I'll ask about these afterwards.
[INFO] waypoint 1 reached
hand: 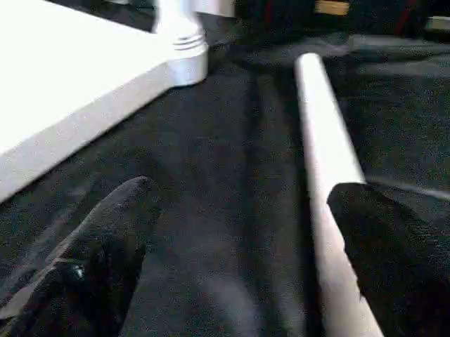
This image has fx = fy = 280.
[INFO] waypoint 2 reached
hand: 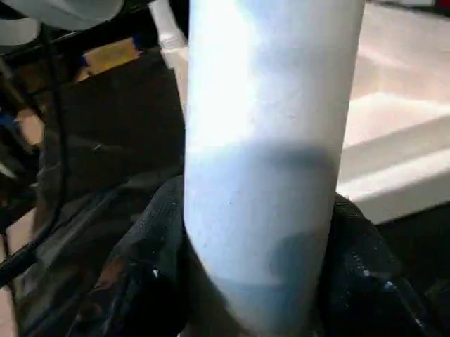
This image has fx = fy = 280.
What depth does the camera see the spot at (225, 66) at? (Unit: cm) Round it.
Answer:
approx. 6 cm
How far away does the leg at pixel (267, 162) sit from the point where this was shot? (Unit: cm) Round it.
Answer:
approx. 6 cm
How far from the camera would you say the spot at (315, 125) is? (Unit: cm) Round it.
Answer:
approx. 6 cm
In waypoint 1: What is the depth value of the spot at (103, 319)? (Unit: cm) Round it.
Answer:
approx. 6 cm
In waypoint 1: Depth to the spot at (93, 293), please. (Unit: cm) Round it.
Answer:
approx. 6 cm
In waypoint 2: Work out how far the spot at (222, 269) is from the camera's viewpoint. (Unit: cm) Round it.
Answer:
approx. 7 cm
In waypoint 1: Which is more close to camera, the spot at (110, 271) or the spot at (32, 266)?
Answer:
the spot at (110, 271)
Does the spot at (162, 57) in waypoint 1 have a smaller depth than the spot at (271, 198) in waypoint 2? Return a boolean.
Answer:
false
